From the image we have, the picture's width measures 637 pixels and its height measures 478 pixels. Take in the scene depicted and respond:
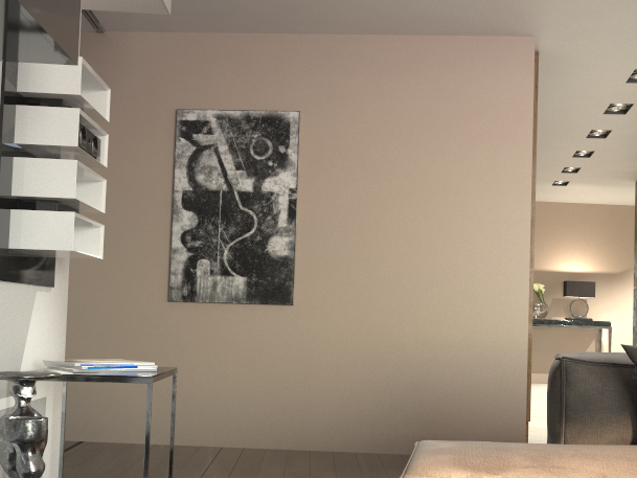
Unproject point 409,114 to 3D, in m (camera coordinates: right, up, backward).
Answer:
(0.55, 0.74, -5.52)

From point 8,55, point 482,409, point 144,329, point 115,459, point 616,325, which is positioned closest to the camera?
point 8,55

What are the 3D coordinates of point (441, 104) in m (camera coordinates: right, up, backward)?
(0.74, 0.81, -5.49)

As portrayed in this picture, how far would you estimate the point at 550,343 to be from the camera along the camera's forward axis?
1237 centimetres

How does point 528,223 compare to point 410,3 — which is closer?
point 410,3

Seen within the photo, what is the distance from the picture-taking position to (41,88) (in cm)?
330

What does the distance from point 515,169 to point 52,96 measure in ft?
9.57

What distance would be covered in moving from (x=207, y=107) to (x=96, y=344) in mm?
1585

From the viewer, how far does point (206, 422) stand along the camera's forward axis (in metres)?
5.54

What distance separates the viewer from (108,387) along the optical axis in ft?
18.5

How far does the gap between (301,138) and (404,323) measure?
1.27 meters

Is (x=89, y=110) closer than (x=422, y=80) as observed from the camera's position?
Yes

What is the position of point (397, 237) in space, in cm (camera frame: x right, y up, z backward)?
(48, 1, -546)

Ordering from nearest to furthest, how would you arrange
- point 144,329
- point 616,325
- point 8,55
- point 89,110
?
1. point 8,55
2. point 89,110
3. point 144,329
4. point 616,325

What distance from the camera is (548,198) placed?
12.2m

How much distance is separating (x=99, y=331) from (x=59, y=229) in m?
2.54

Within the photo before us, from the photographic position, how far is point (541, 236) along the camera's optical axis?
1249 centimetres

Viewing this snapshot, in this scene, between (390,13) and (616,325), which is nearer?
(390,13)

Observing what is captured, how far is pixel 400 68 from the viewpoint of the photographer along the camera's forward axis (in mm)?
5549

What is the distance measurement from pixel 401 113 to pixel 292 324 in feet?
4.66

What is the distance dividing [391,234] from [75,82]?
256 cm

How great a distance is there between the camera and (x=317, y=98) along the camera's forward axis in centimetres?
561

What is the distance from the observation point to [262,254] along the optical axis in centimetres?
555
